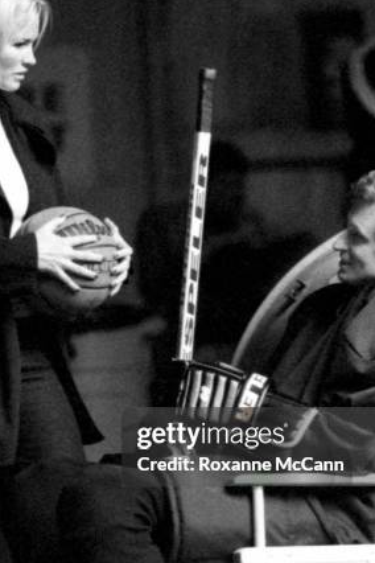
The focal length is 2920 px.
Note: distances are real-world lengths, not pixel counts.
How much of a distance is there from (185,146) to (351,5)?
67cm

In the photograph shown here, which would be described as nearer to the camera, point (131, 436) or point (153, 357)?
point (131, 436)

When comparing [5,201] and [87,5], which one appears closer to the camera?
[5,201]

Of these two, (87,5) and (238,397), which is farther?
(87,5)

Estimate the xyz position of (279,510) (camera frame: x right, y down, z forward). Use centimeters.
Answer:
(20, 50, 638)

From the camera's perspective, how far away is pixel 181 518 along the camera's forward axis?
20.2ft

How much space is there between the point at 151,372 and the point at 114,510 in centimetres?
318

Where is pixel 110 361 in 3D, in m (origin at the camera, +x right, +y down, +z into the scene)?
(-0.24, 0.25, 9.22)

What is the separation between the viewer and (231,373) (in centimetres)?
674

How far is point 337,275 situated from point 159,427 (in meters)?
1.00

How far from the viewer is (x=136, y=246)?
9087mm

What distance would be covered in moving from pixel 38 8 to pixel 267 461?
121cm

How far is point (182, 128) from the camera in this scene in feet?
29.8

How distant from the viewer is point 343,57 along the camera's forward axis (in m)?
9.09

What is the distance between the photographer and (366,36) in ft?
29.7

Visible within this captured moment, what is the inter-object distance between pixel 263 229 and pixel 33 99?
2.76 feet

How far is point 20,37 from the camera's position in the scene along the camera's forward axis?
6779 mm

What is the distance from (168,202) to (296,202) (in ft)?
1.38

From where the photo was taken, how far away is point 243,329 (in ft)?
30.2

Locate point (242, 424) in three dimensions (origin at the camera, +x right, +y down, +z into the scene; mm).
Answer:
(124, 325, 6610)

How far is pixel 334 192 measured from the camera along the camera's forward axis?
9223 mm
